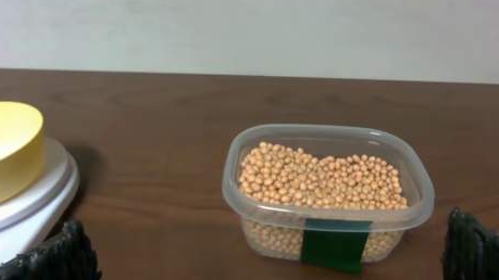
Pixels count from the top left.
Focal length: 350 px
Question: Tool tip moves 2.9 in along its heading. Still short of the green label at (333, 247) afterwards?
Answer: yep

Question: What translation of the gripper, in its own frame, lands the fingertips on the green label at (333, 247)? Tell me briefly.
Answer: Shift 0.055 m right, 0.124 m down and 0.138 m forward.

